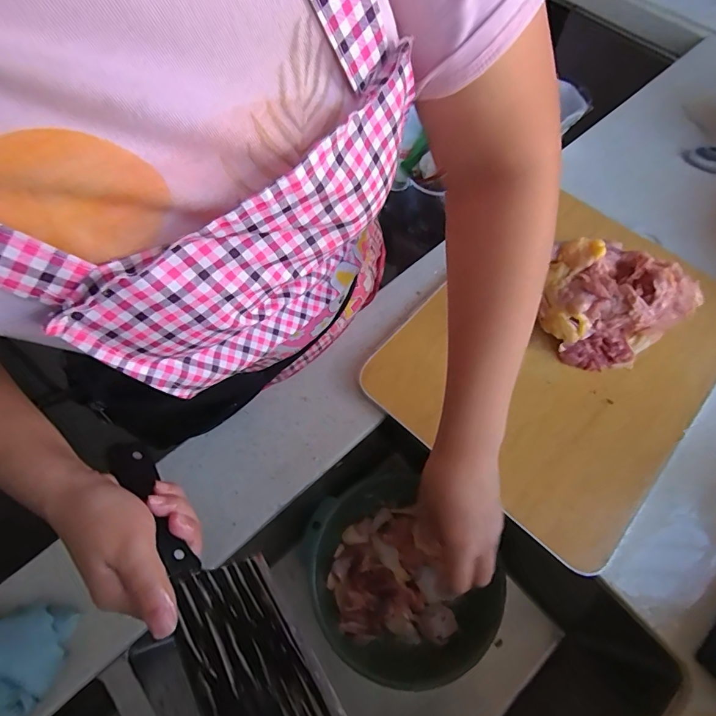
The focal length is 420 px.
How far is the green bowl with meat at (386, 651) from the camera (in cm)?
54.0
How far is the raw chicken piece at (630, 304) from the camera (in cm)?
45.6
